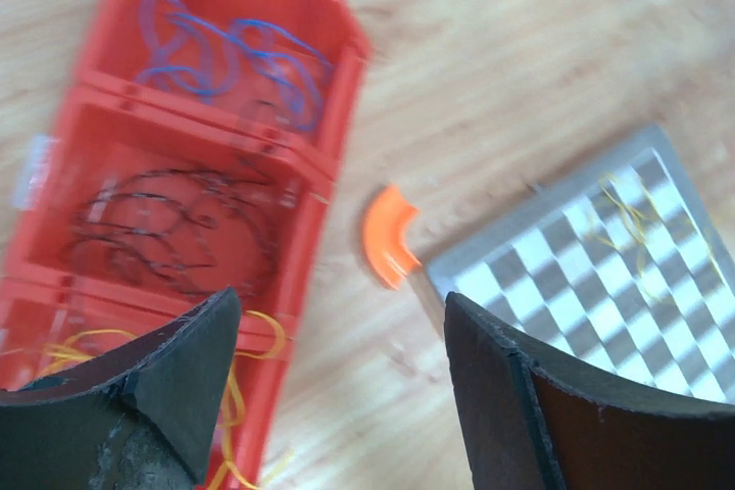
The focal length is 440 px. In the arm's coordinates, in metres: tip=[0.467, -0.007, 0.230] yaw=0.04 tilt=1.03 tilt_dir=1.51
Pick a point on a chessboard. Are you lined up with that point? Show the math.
Chessboard: at (601, 267)
Spot straight below the gripper: (297, 304)
Offset right in the image ≈ 0.277 m
Offset up in the image ≈ 0.036 m
Image right, in the arm's axes = (cos(yaw), sin(yaw)) = (cos(0.04), sin(0.04)) = (0.999, 0.040)
Image up, in the arm's axes = (-sin(yaw), cos(yaw)) = (-0.040, 0.999)
Move = offset right × image right + offset up × image up = 0.277 × (0.999, 0.040) + 0.036 × (-0.040, 0.999) = (0.275, 0.047) m
New position = tip + move = (0.467, -0.007) + (0.275, 0.047) = (0.742, 0.040) m
Distance to move = √(0.275² + 0.047²) = 0.279 m
Lined up (within 0.02 m)? 0.279 ≥ 0.02, so no
